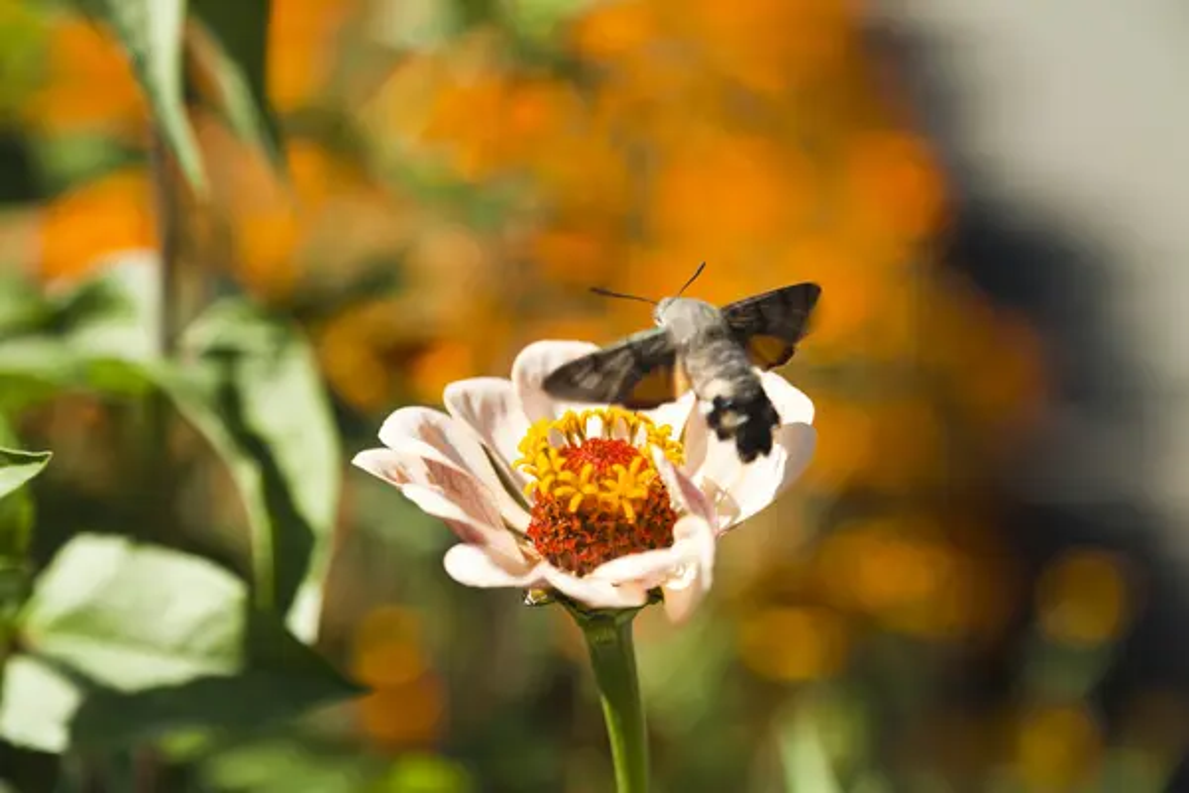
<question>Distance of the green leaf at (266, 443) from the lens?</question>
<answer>roughly 17.0 in</answer>
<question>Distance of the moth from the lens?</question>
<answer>roughly 13.9 in</answer>
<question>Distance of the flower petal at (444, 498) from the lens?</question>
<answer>roughly 13.6 in</answer>
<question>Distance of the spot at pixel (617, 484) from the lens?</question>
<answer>roughly 14.6 in</answer>
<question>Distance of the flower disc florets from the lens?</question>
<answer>roughly 14.5 in</answer>
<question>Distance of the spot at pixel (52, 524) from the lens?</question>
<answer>roughly 19.4 in</answer>
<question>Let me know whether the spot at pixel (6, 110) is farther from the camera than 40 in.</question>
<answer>no</answer>
